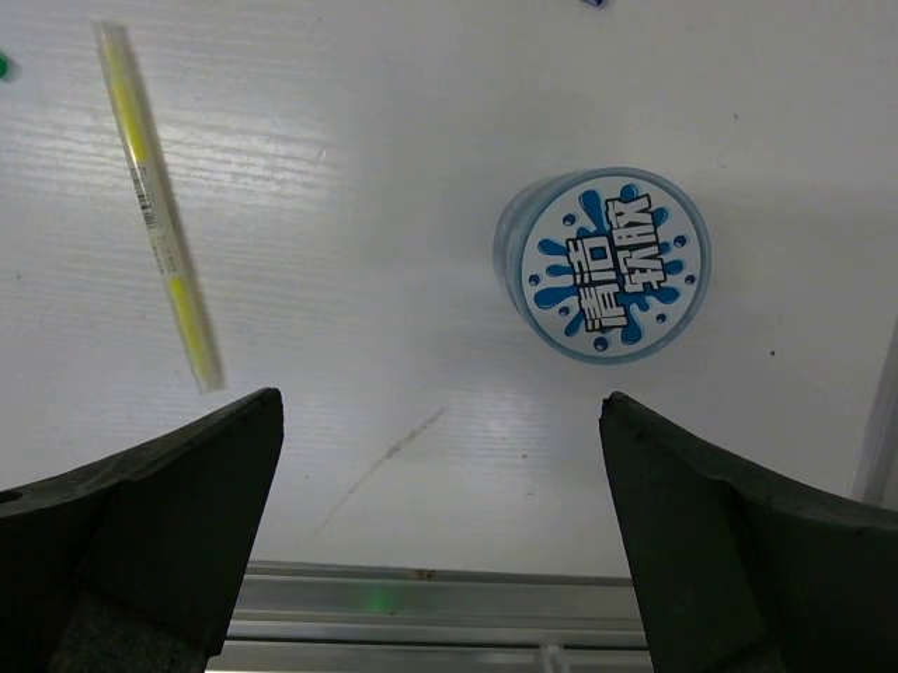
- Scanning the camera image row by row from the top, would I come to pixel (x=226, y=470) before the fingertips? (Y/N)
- N.
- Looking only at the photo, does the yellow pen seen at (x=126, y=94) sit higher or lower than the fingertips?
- Higher.
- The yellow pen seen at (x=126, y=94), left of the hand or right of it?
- Left.
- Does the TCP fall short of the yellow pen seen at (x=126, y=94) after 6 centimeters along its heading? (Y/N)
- Y.
